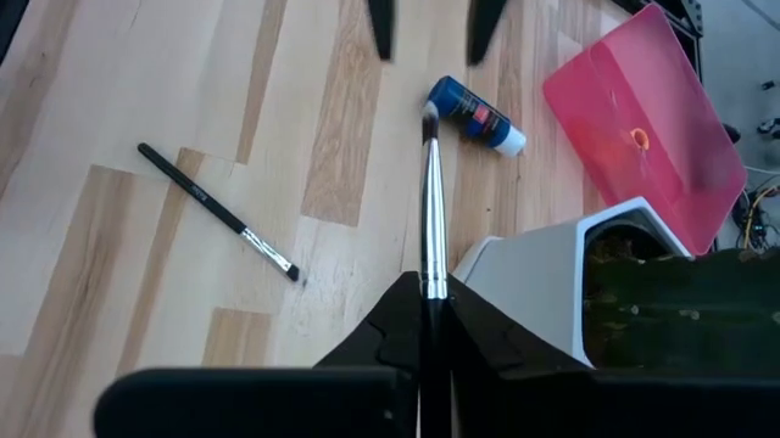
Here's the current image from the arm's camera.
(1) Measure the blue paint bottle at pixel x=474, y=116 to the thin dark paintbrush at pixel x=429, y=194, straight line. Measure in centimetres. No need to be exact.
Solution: My estimate is 27 cm.
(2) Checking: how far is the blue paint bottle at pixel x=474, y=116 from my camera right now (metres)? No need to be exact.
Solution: Maybe 0.35 m.
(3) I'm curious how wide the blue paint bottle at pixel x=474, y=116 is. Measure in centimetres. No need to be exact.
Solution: Somewhere near 3 cm.
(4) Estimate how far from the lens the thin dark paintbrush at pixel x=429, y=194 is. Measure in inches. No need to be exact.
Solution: Close to 4 in.
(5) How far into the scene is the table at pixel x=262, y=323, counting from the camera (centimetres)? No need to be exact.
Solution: That's 27 cm.
